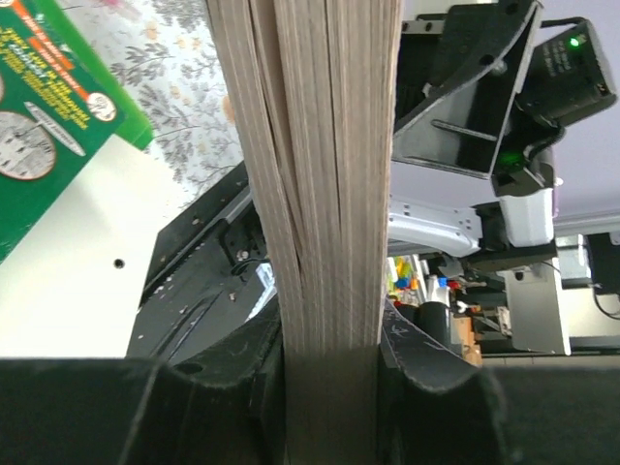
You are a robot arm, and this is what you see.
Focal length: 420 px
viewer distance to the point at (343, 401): 10 centimeters
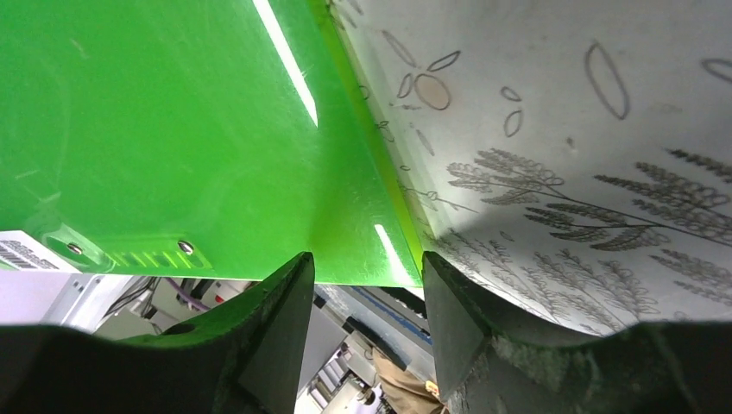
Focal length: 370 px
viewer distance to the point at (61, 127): 14 centimeters
